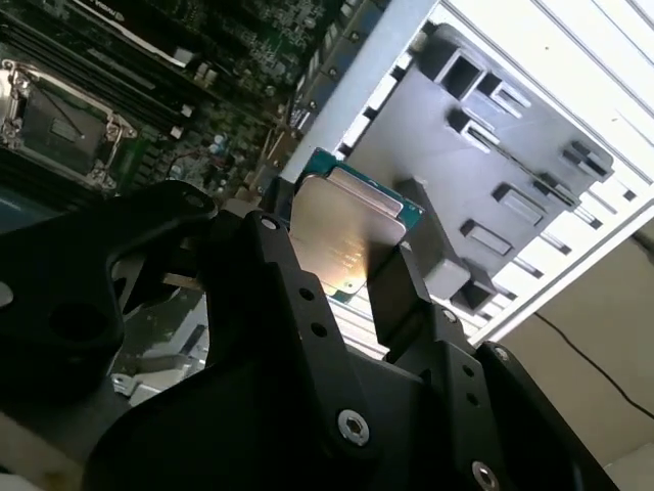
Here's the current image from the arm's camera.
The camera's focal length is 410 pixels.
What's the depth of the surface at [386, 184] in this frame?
Close to 38.9 cm.
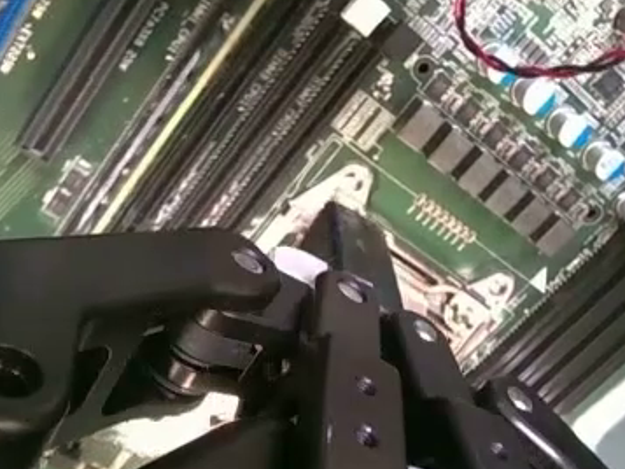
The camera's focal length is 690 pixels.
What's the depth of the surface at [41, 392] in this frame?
Close to 6.7 cm.
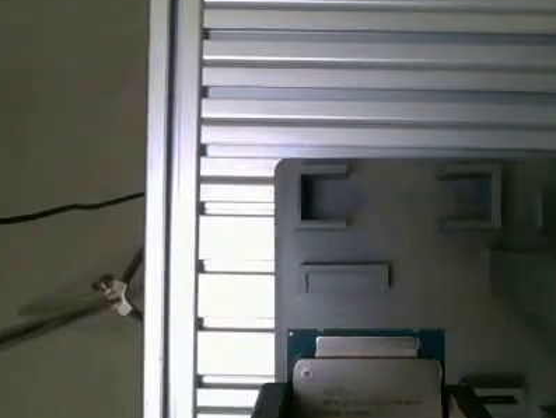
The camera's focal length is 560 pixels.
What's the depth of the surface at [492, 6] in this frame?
Close to 37.4 cm.
